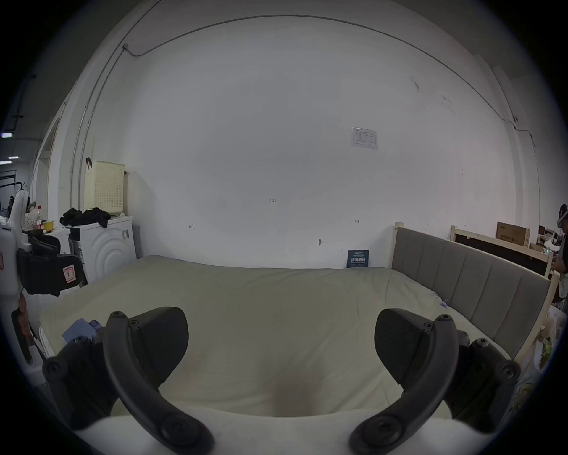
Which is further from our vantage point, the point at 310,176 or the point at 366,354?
the point at 310,176

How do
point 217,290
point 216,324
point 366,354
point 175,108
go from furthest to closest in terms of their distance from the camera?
point 175,108 → point 217,290 → point 216,324 → point 366,354

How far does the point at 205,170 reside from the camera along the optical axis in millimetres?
1108

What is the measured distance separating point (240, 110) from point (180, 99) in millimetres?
649

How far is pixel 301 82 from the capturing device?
987mm

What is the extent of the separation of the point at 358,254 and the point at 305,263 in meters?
0.41

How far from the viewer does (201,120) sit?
104.7cm

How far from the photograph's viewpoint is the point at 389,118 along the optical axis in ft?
3.31

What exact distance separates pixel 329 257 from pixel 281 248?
0.35 m

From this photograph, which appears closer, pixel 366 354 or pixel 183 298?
pixel 366 354

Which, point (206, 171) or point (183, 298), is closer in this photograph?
point (183, 298)

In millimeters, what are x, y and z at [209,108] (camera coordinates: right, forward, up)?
(-597, 1032, 944)

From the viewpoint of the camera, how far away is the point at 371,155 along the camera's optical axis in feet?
3.50

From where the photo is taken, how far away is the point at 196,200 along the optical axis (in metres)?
1.14

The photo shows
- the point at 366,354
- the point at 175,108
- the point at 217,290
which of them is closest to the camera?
the point at 366,354

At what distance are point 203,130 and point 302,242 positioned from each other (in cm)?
113.4

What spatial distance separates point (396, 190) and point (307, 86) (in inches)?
42.11

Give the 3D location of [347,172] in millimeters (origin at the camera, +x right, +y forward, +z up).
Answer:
(444, 1094, 390)

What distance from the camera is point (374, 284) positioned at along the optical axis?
2.775 feet

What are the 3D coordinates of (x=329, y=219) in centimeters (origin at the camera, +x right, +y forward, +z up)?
(31.7, 114.4, 5.6)

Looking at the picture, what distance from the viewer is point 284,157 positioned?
3.570ft

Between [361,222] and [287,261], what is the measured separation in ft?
2.00

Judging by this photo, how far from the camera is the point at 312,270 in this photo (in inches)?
42.99
